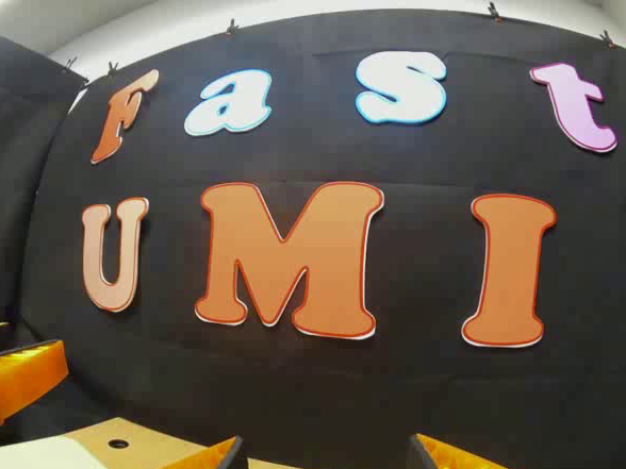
**Question:** What's the range from the camera to pixel <410, 113>? (Unit: centimetres)
**Answer:** 59.1

**Question:** what depth is pixel <351, 40> at
(Unit: centimetres)
**Answer:** 65.8

**Question:** What depth does the camera see pixel <129, 404> at? (Unit: centimetres)
**Answer:** 67.1

**Question:** In terms of distance from the camera, does pixel <396, 179> exceed pixel <124, 266>?
**Answer:** nope

**Question:** Check if pixel <121, 115> is closer to camera than pixel <326, 425>.
**Answer:** nope

**Question:** Please compute the straight-line distance between pixel <326, 425> and pixel <124, 266>. (Unit: centimetres)
**Answer:** 59.8

